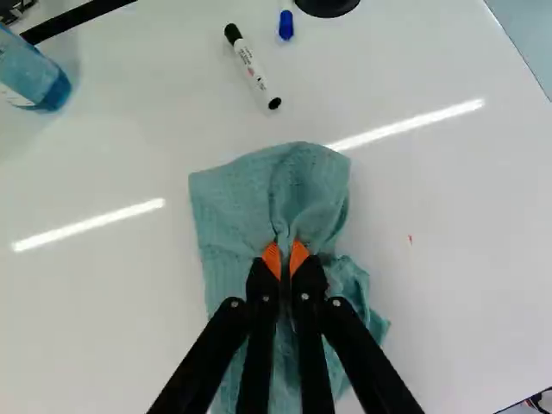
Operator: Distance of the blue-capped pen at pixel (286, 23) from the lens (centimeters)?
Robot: The depth is 23.8 cm.
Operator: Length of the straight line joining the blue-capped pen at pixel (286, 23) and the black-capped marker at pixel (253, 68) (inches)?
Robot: Best guess: 2.8 in.
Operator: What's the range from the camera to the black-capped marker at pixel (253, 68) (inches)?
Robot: I'd say 9.1 in.
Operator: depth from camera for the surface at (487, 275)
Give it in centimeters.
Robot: Around 19.7 cm.
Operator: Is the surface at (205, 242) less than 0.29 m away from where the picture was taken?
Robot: yes
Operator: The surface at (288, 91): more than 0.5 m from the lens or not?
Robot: no
